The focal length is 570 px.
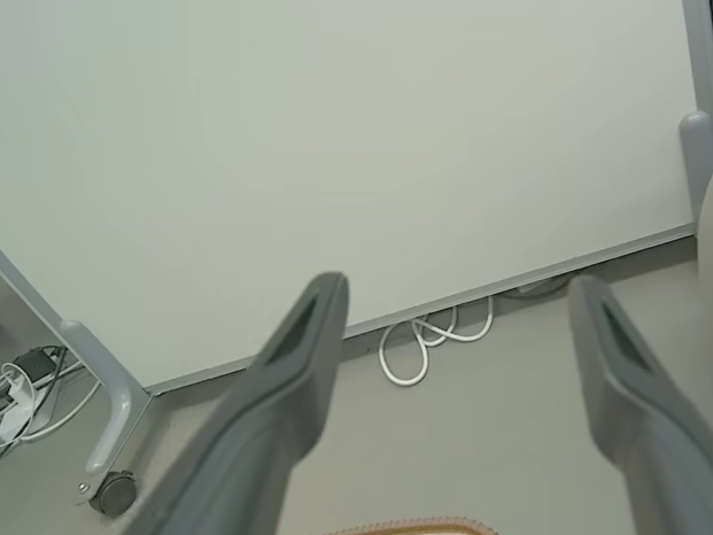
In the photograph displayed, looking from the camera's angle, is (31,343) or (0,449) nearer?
(0,449)

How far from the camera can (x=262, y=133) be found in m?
0.721

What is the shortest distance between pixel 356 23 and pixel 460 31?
116 mm

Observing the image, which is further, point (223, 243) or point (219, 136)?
point (223, 243)

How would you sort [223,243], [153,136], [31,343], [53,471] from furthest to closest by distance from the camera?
[31,343], [53,471], [223,243], [153,136]

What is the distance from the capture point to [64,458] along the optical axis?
3.608ft

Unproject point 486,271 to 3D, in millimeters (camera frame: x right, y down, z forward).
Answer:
(185, 6, 791)

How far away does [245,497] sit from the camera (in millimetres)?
70

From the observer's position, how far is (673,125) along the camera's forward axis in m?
0.632

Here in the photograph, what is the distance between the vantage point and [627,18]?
576mm

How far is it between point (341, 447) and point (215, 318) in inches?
11.03

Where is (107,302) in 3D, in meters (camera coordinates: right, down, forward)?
(-0.365, 0.052, 0.912)

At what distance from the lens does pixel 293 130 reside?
2.338 feet

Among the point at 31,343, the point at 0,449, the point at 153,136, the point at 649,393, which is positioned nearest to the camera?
the point at 649,393

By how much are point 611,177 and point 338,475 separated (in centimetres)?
53.0

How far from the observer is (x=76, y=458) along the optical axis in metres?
1.080

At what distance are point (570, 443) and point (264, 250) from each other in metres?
0.479

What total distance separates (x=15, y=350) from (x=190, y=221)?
1124 millimetres

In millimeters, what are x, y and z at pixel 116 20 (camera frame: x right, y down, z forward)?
(-263, -275, 670)

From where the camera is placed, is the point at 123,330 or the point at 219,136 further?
the point at 123,330

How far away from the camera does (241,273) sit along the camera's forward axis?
2.786 ft

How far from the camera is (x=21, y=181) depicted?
2.659 ft

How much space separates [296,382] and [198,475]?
18 millimetres
